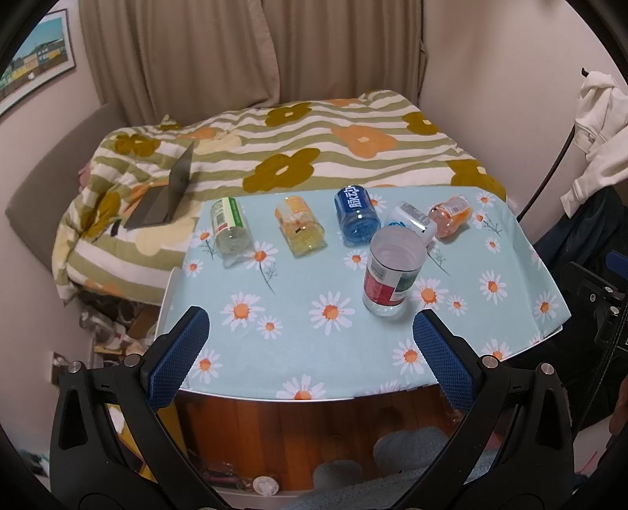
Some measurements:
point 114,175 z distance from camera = 78.7 centimetres
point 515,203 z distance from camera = 75.9 centimetres
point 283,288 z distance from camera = 36.3 centimetres
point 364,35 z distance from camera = 111.0 centimetres
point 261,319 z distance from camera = 33.1 centimetres
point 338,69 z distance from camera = 127.7 centimetres
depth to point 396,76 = 129.9 centimetres
